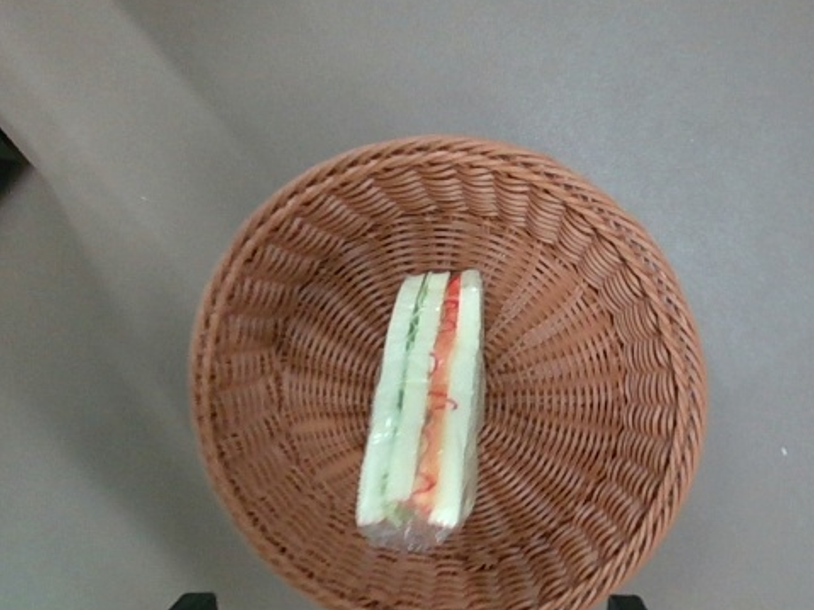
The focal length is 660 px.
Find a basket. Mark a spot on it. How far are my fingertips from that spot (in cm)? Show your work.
Where the fingertips would meet: pixel (417, 604), depth ≈ 16.3 cm
Basket: pixel (592, 430), depth ≈ 40.3 cm
Ahead = object depth - fingertip depth = 40.3 - 16.3 = 24.0 cm
Right of the fingertips ≈ 8.9 cm
Down from the fingertips ≈ -2.9 cm
Total distance = sqrt(ahead^2 + right^2 + down^2) = sqrt(24.0^2 + 8.9^2 + (-2.9)^2) = 25.8 cm
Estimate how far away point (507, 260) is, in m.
0.386
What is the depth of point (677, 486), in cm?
36.1
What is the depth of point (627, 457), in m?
0.396
